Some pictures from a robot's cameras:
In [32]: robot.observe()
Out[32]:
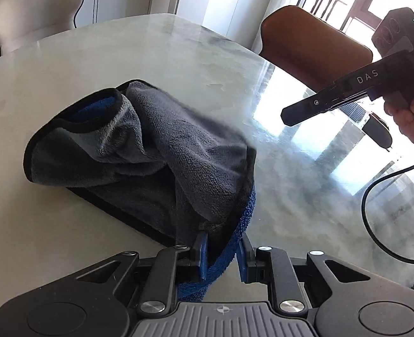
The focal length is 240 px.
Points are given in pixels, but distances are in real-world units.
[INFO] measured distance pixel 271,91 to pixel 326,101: 0.253 meters.
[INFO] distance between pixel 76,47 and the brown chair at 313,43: 0.808 meters.
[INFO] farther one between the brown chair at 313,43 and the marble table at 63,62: The brown chair.
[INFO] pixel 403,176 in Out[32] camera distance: 0.391 meters.
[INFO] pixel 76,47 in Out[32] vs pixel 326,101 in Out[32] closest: Pixel 326,101 in Out[32].
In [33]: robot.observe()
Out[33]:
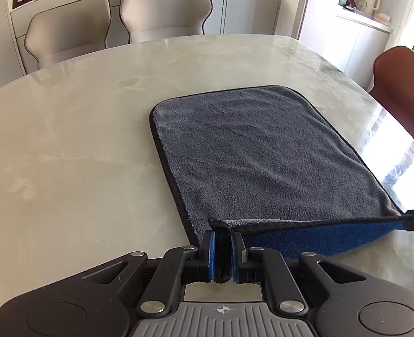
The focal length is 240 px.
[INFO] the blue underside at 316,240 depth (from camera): 0.188 meters.
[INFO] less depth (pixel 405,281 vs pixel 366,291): Pixel 366,291.
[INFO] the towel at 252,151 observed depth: 0.313 meters.
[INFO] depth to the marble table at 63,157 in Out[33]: 0.306 meters.
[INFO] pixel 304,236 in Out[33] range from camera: 0.179 meters.
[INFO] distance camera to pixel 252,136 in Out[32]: 0.326 meters.
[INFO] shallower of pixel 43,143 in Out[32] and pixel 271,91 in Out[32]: Pixel 43,143 in Out[32].
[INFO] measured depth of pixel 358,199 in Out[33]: 0.269 meters.
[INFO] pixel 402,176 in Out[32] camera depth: 0.391 meters.
